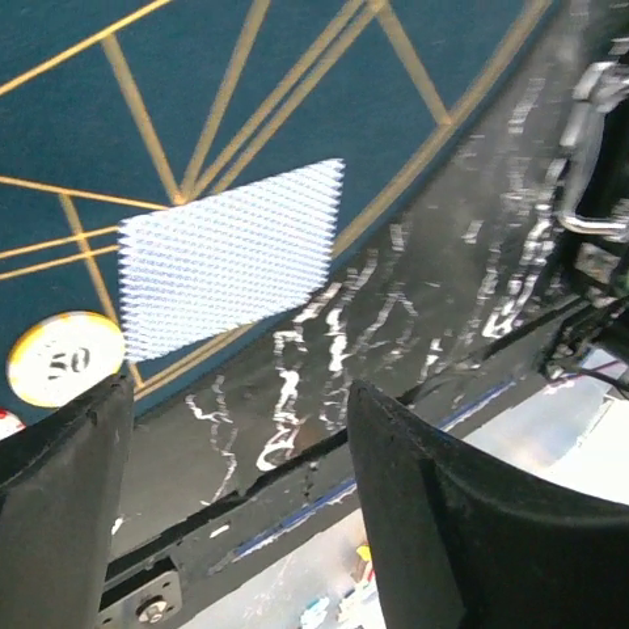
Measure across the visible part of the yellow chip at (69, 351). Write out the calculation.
Real size: about 4.0 cm
Edges: (13, 388), (114, 323)
Size in pixels = sqrt((114 - 13)^2 + (388 - 323)^2) = 120 px
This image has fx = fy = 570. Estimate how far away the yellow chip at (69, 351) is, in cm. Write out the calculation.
Depth = focal length * real size / size in pixels = 570 * 4.0 / 120 = 19.0 cm
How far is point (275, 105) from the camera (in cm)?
18.3
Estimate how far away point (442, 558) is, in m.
0.079
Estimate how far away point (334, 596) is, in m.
0.665
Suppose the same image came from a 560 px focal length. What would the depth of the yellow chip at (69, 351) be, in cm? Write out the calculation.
Depth = focal length * real size / size in pixels = 560 * 4.0 / 120 = 18.7 cm
